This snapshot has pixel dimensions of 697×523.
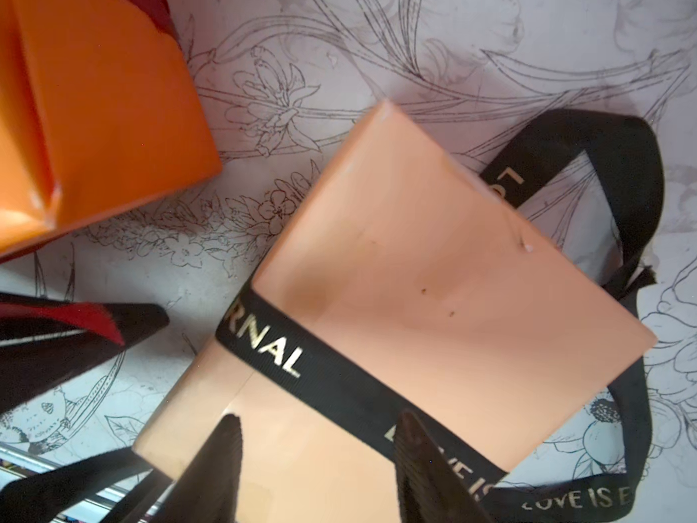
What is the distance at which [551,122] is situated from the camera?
16.5cm

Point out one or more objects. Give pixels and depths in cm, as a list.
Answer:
- orange box [1, 104]: 5.4 cm

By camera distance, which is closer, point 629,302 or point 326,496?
point 326,496

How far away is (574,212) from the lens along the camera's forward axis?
18.6 cm

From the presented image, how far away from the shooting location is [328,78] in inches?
6.16

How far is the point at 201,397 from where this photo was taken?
5.11 inches

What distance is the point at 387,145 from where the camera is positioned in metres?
0.108

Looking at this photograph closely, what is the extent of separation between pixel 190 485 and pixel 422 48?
174 mm

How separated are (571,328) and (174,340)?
0.199 metres

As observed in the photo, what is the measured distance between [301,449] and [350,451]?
0.020m

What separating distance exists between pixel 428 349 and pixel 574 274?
56 millimetres

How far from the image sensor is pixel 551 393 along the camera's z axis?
0.458 feet

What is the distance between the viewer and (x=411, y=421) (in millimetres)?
93

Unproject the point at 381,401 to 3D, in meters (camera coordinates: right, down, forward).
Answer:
(0.012, 0.050, 0.135)

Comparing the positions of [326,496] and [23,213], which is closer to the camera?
[23,213]

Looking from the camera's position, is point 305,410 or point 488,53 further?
point 488,53

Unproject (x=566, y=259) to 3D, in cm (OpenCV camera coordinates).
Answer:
(7.5, -0.1, 12.5)

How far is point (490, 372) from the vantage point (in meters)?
0.134
